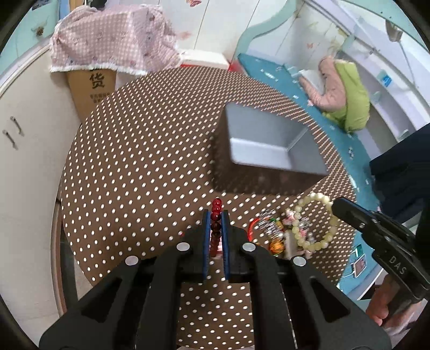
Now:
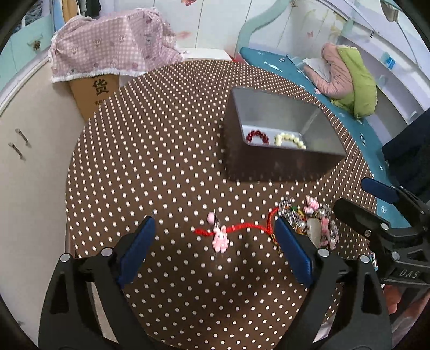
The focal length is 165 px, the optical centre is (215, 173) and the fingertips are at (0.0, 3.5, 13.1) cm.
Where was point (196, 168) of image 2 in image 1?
[186, 177]
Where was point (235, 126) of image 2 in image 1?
[224, 142]
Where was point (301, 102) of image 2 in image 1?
[289, 121]
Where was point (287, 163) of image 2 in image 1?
[271, 179]
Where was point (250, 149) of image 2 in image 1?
[237, 166]
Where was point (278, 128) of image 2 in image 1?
[266, 142]
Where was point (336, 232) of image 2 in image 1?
[312, 243]
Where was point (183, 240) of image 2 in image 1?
[171, 243]
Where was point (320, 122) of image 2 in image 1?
[305, 143]
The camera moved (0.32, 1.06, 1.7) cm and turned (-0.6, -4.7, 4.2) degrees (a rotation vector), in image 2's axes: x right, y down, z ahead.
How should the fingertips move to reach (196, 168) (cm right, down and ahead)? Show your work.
Match in image 1: (186, 177)
Lens distortion: small
Corrected for the turn = (186, 177) rotated by (0.6, 4.7, -4.2) degrees = (200, 177)
Disparity in y = 177 - 168 = 9 px, too small to triangulate
Depth ~ 19.5 cm
Right of the camera = (x - centre x) * depth / focal length = (196 - 215) * 19.5 / 165 = -2.2 cm
Down from the camera = (y - centre y) * depth / focal length = (168 - 173) * 19.5 / 165 = -0.6 cm
From the fingertips = (right, down, depth) - fingertips = (-2.2, -0.6, 19.5) - (0.0, 3.5, 13.1) = (-2.2, -4.1, 6.4) cm
Between the fingers? no
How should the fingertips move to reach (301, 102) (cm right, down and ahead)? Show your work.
Match in image 1: (289, 121)
Lens distortion: too large to triangulate
Depth ~ 19.7 cm
Right of the camera ~ 12.2 cm
Down from the camera ~ -10.1 cm
From the fingertips = (right, down, depth) - fingertips = (12.2, -10.1, 19.7) - (0.0, 3.5, 13.1) = (12.2, -13.6, 6.6) cm
Between the fingers? no
